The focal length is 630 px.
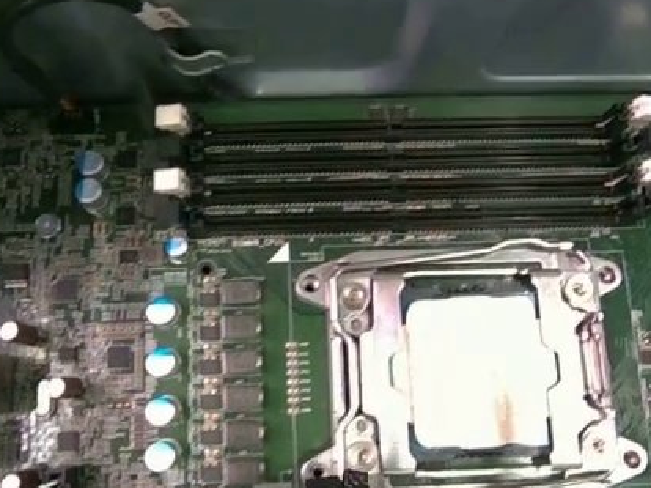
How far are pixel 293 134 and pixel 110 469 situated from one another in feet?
0.380

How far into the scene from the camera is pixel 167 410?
6.88 inches

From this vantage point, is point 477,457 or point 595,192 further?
point 595,192

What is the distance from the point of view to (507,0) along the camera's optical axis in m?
0.167

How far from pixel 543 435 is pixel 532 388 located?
0.045 ft

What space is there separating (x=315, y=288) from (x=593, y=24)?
0.111 m

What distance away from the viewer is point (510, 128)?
0.682 feet

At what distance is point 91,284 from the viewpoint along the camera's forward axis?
0.622ft

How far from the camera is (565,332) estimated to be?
19.0 cm

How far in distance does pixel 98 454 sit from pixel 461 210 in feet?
0.438

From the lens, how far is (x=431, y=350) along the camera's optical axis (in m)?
0.184

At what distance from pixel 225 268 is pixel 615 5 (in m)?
0.132

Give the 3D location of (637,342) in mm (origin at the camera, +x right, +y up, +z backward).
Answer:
(97, -31, -197)

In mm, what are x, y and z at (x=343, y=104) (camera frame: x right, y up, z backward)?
(6, 46, -208)

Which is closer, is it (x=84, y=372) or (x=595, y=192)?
(x=84, y=372)

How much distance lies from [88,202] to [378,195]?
0.089 metres

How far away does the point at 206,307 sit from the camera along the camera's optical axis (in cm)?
19.0

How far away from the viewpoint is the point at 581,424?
0.602ft

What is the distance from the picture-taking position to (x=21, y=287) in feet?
0.616

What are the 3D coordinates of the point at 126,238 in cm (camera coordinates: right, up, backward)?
(-6.2, 0.2, -19.3)
